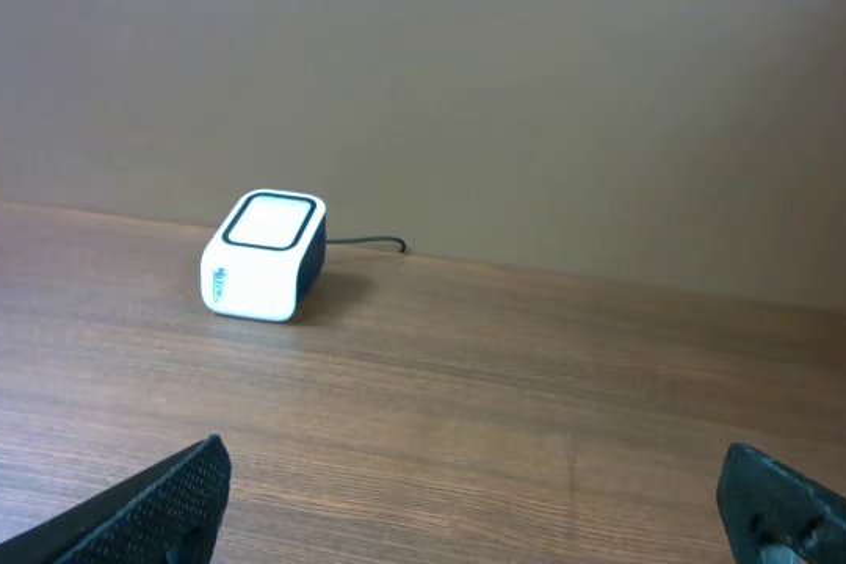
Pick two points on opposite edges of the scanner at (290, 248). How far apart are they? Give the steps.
Real span ≈ 11.5 cm
Edges: (257, 190), (312, 286)
Span in pixels = √((312 − 257)² + (286 − 190)²) = 111 px
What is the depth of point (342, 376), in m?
0.409
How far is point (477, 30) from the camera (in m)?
0.517
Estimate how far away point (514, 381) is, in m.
0.428
